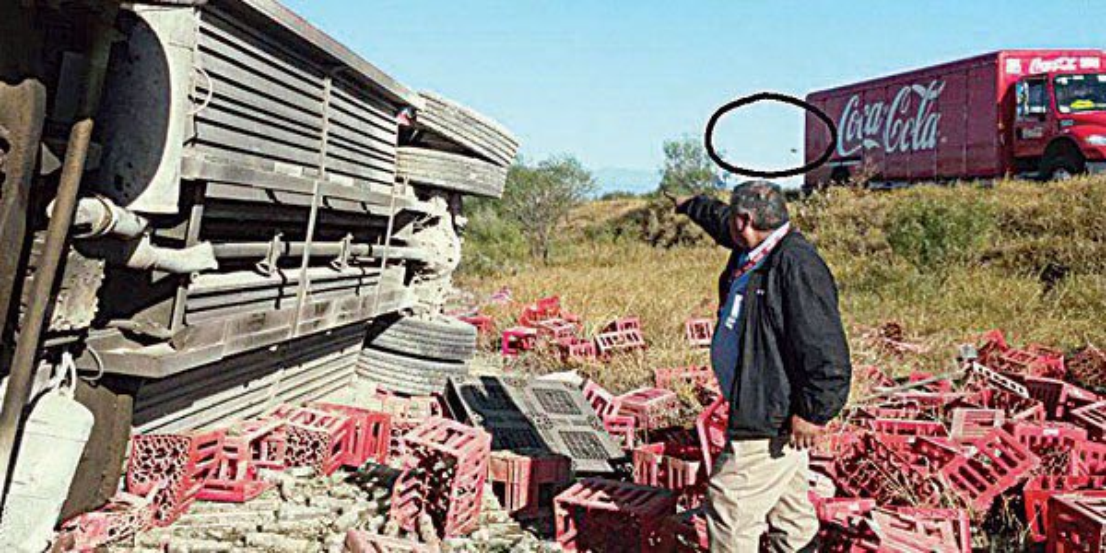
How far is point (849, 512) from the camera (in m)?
4.648
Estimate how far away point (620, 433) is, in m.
7.359
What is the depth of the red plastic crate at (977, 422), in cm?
637.5
